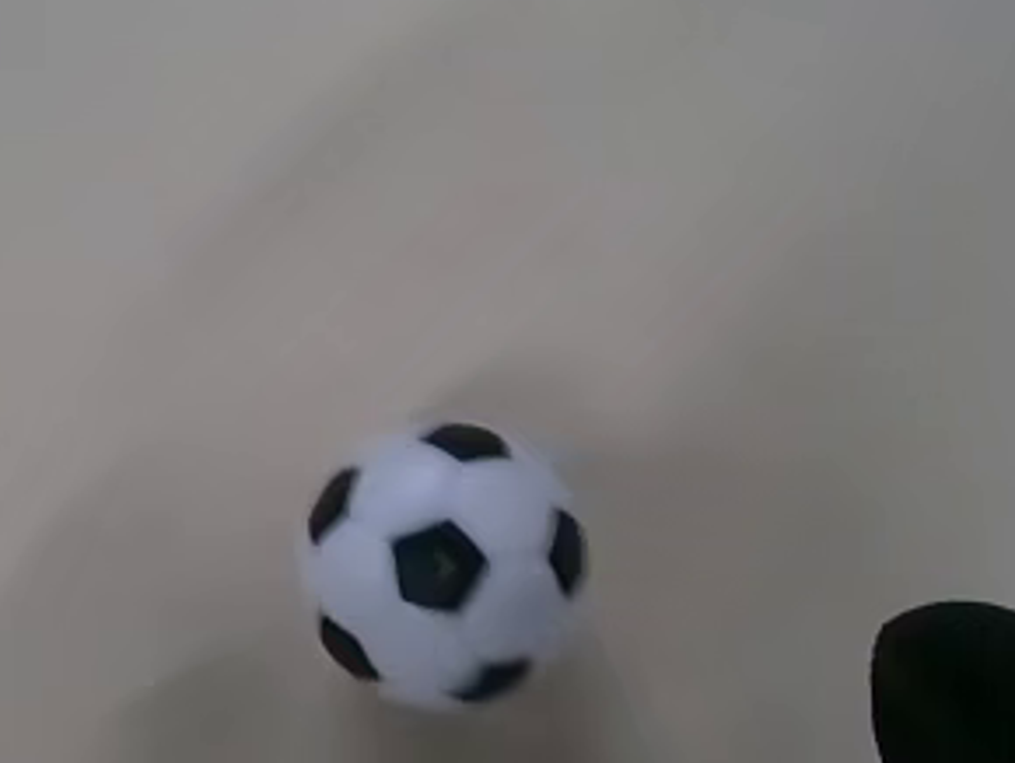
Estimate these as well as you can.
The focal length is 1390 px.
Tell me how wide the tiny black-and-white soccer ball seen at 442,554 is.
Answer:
2.2 centimetres
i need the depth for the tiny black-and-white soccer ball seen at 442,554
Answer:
10.5 centimetres
